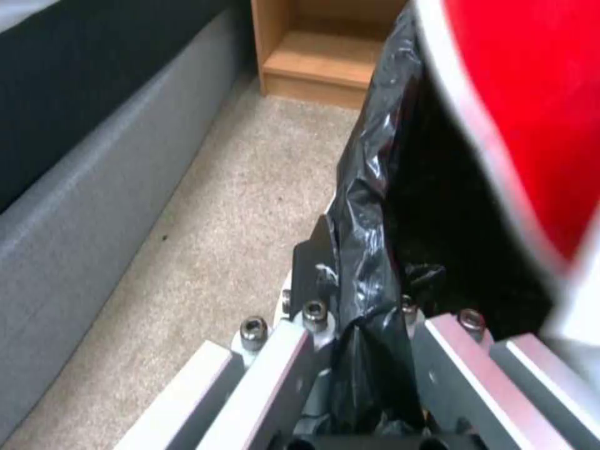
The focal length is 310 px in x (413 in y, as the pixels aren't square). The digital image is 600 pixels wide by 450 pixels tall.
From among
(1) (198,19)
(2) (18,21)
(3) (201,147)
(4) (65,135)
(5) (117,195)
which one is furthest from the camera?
(3) (201,147)

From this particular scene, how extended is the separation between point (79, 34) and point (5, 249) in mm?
218

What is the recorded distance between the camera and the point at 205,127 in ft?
2.390

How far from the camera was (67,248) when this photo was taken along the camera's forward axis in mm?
418

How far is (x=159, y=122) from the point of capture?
56.0cm

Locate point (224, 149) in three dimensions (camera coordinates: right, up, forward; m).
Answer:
(-0.178, 0.140, 0.713)

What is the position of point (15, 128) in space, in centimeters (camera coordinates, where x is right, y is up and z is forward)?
(-33.3, 8.8, 35.1)

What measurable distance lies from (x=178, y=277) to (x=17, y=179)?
232 millimetres

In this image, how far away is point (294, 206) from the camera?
1.994ft

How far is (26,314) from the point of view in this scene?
379 mm

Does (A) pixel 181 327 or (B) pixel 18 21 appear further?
(A) pixel 181 327

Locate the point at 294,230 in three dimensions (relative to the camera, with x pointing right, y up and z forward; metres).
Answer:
(-0.012, -0.003, 0.572)

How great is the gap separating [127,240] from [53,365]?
0.561 feet

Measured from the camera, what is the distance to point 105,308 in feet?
1.619

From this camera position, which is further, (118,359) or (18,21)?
(118,359)

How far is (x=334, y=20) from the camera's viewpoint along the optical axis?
3.061 feet

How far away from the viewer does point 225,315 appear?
0.478m

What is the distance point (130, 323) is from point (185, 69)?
14.94 inches

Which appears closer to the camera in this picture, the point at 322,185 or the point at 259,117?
the point at 322,185

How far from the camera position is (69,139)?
1.353ft

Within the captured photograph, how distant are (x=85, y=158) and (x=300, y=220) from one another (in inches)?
13.81

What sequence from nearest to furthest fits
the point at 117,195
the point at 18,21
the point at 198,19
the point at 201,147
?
the point at 18,21 → the point at 117,195 → the point at 198,19 → the point at 201,147

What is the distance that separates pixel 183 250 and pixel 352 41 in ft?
2.092
